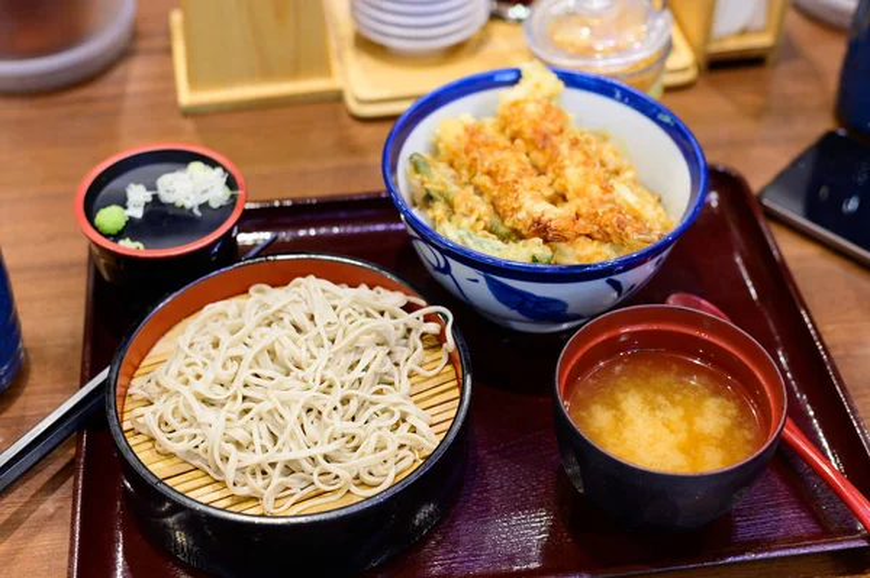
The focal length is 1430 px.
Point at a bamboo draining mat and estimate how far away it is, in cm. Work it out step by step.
Position in the image: (218, 491)
Edges: (134, 451), (458, 404)
Apparent size = sqrt((458 - 134)^2 + (451 - 404)^2) = 327 px
Physical size ≈ 16.9 cm
Depth = focal length * physical size / apparent size = 1430 * 16.9 / 327 = 73.9 cm
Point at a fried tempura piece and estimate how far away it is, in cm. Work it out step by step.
Position in the image: (580, 165)
Edges: (509, 90), (651, 241)
Apparent size = sqrt((651 - 509)^2 + (241 - 90)^2) = 207 px
Physical size ≈ 11.9 cm
Depth = focal length * physical size / apparent size = 1430 * 11.9 / 207 = 82.2 cm
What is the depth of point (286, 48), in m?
1.013
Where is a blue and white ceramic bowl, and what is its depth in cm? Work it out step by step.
Position in the image: (532, 280)
Edges: (408, 231), (706, 170)
Apparent size = sqrt((706 - 408)^2 + (231 - 170)^2) = 304 px
Physical size ≈ 17.3 cm
Depth = focal length * physical size / apparent size = 1430 * 17.3 / 304 = 81.4 cm
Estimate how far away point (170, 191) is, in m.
0.838
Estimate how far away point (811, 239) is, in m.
0.911
